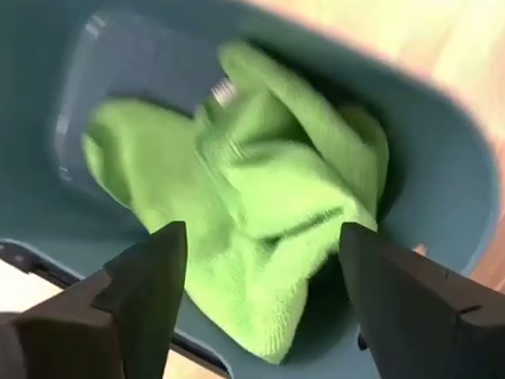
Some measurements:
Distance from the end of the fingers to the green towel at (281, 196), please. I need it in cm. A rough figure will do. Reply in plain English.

The gap is 8cm.

